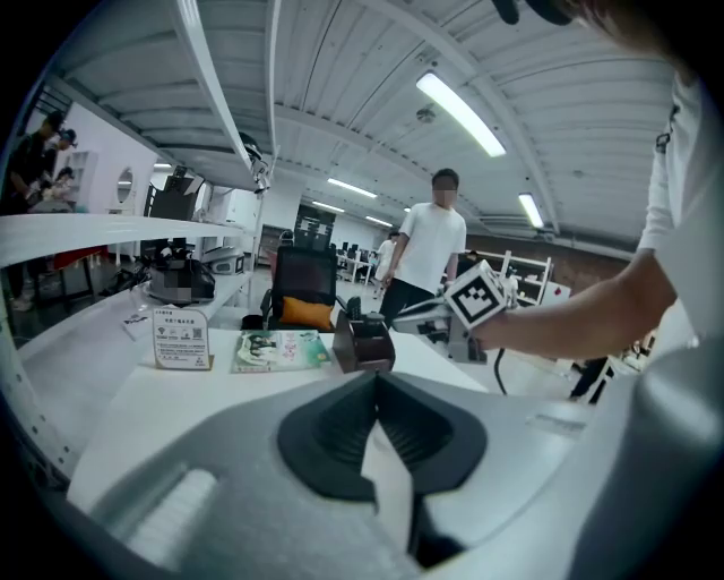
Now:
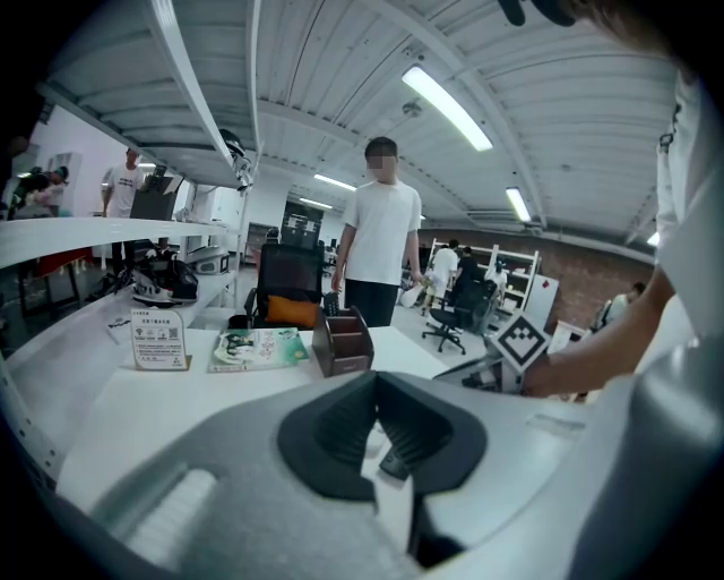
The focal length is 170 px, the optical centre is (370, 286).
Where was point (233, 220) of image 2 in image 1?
[249, 222]
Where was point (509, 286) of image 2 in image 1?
[521, 292]
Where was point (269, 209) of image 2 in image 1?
[283, 211]
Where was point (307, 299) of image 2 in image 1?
[321, 302]
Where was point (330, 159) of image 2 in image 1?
[344, 163]
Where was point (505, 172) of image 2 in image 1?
[517, 178]
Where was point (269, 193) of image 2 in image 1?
[283, 196]
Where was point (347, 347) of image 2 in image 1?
[370, 350]
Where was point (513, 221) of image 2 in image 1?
[525, 227]
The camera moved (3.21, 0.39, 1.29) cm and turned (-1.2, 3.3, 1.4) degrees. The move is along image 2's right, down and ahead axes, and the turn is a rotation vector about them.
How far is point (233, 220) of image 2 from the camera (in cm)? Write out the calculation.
Same point in image 1: (249, 222)
Lens distortion: too large to triangulate
Estimated depth: about 392.3 cm
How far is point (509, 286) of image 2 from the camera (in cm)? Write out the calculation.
Same point in image 1: (521, 292)
Lens distortion: too large to triangulate
Estimated depth: about 331.0 cm
